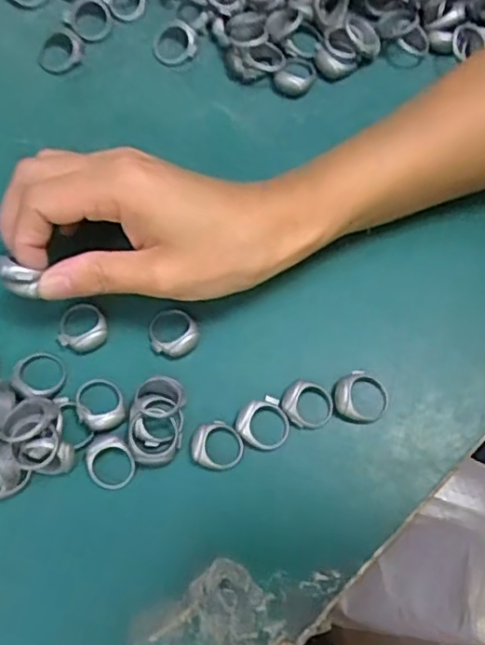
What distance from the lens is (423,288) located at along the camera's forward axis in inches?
12.47

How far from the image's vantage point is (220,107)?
1.144ft

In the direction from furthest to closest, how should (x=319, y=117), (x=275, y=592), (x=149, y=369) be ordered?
(x=319, y=117), (x=149, y=369), (x=275, y=592)

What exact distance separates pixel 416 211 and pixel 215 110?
0.121m

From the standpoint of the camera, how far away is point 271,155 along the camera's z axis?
362mm

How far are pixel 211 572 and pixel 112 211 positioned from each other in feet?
0.511

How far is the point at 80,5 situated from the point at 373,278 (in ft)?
0.733

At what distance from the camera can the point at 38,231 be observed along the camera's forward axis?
0.264 metres

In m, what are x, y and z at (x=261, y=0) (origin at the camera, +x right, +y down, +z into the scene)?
(0.009, -0.170, 0.355)

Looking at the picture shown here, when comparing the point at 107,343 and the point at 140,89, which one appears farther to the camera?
the point at 140,89

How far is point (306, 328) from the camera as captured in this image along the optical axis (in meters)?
0.306

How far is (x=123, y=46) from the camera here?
0.358m

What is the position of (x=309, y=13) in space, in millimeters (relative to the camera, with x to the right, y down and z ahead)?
(36, -167, 363)

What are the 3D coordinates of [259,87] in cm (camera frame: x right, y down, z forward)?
(0.8, -12.4, 35.1)

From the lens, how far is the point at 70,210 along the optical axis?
0.850 ft

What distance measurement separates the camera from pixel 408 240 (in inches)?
12.34

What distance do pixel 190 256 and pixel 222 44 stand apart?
0.154 m

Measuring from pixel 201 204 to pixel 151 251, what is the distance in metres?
0.029

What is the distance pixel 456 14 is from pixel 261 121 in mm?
117

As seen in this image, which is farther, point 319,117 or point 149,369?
point 319,117

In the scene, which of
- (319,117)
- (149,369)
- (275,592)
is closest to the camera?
(275,592)

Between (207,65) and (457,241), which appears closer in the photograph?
(457,241)

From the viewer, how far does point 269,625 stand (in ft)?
0.834
